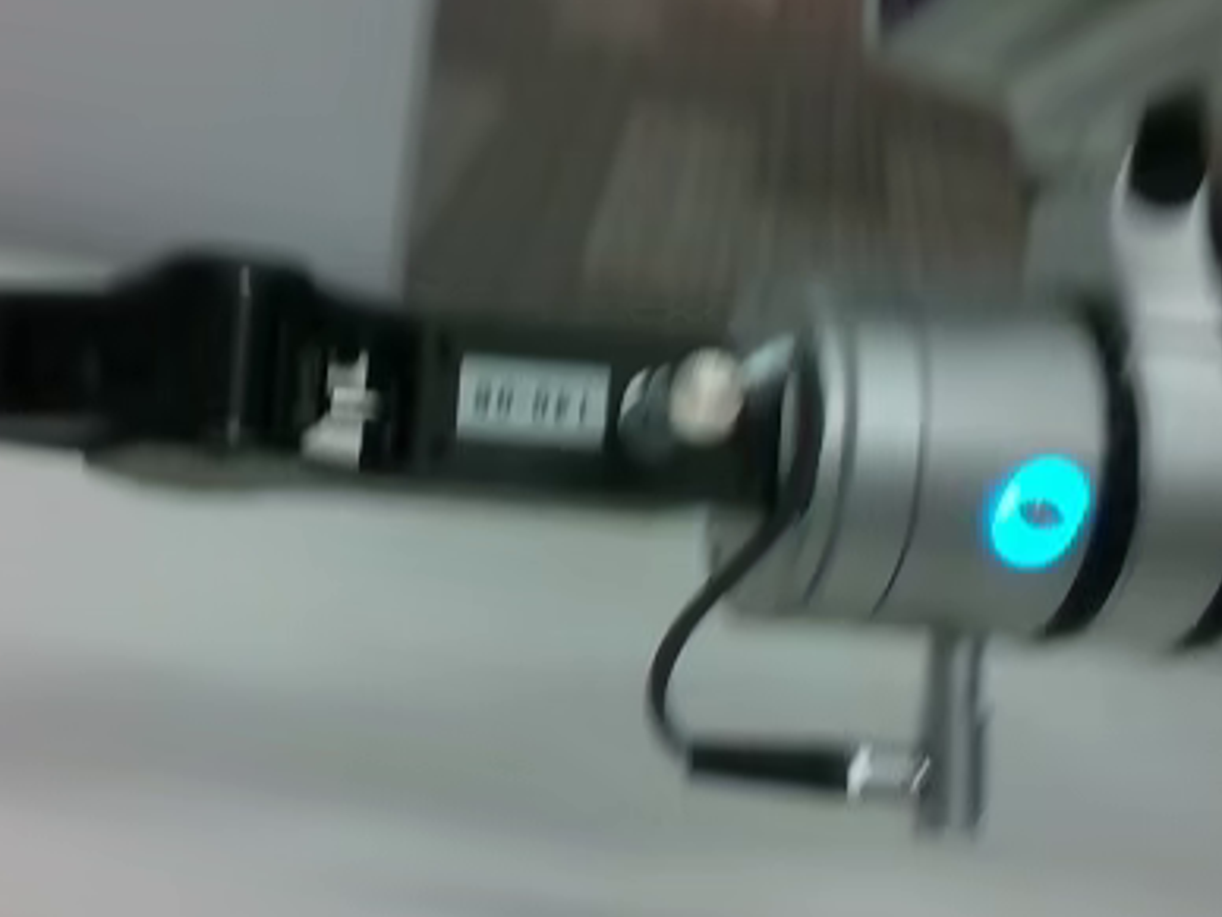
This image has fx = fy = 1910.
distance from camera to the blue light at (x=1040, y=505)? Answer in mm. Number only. 280
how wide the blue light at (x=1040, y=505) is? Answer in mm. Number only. 17
